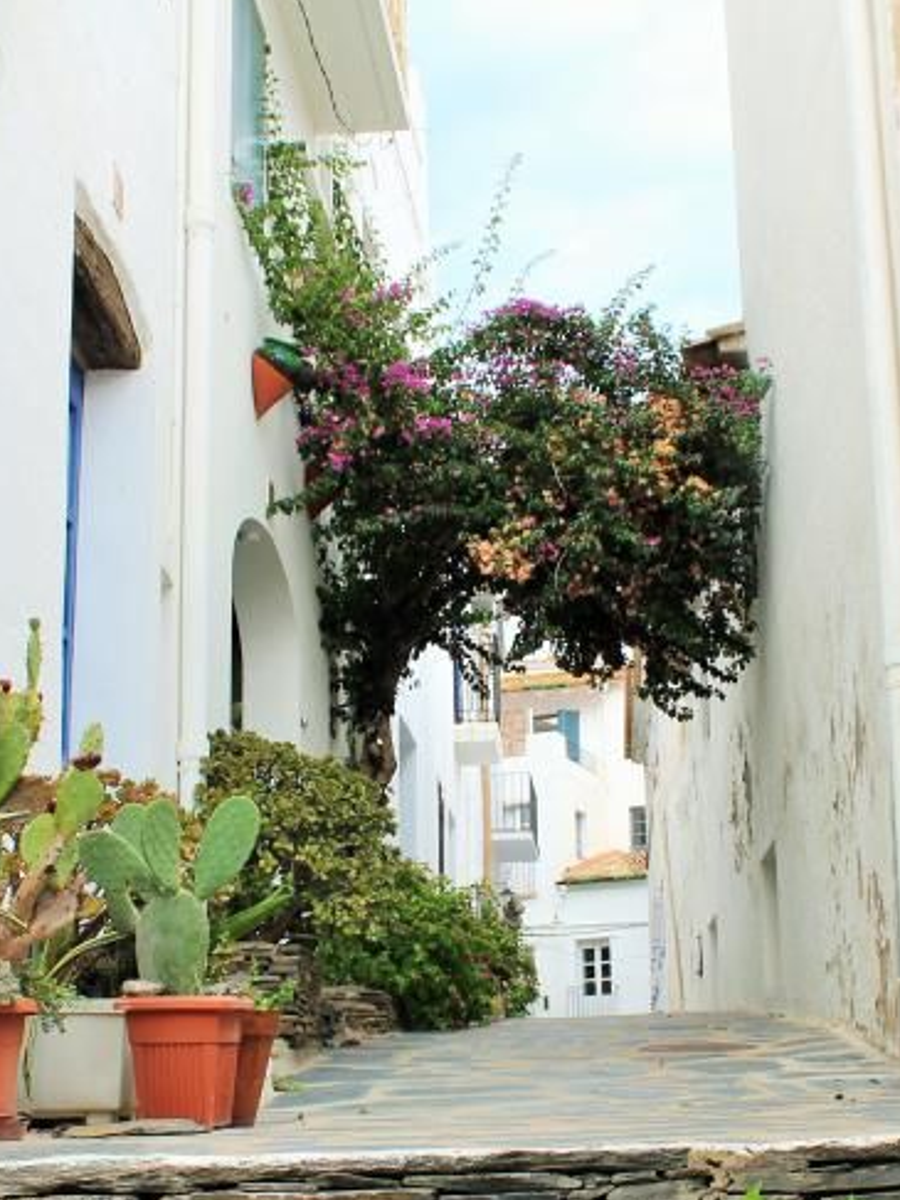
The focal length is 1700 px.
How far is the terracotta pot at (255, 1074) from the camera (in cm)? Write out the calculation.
Opposite edges: (264, 1007), (245, 1127)
Real span ~ 30.5 cm
Span in pixels = sqrt((264 - 245)**2 + (1127 - 1007)**2) = 121 px
Distance from the camera = focal length * real span / span in pixels = 1700 * 30.5 / 121 = 428.5 cm
